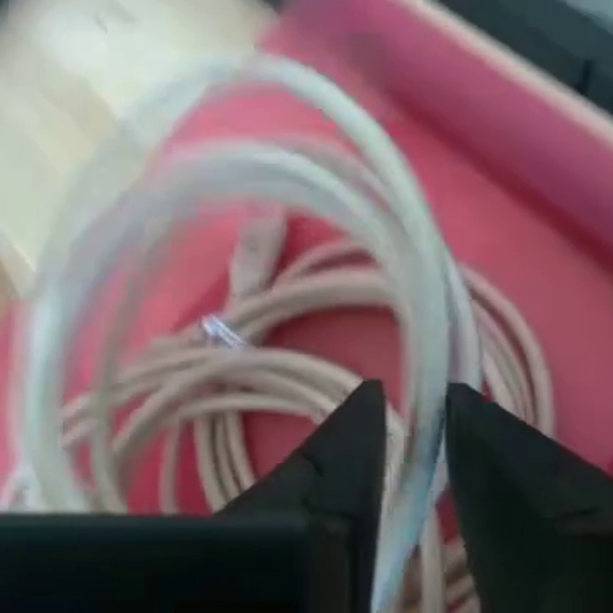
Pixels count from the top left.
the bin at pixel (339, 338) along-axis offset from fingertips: 11.5 cm.
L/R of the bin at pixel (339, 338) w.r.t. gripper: Left.
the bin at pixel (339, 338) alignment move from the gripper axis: Left: 2.0 cm and down: 3.7 cm.
